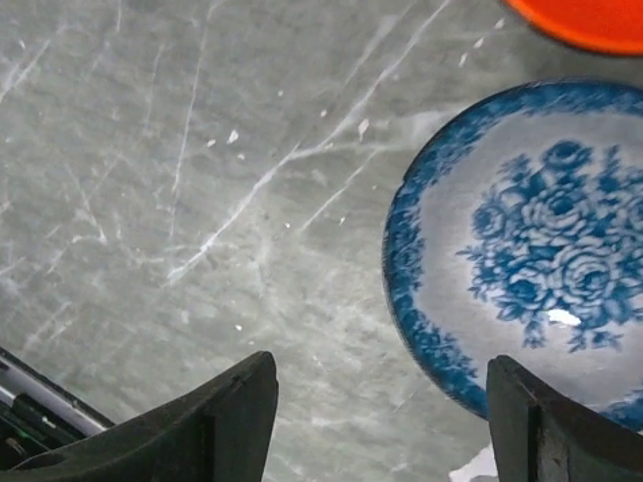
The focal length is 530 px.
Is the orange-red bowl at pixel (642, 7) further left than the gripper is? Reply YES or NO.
NO
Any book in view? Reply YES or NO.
NO
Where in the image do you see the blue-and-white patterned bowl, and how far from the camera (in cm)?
(577, 244), 20.8 cm
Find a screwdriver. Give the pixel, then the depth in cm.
I can't find the screwdriver in this picture.
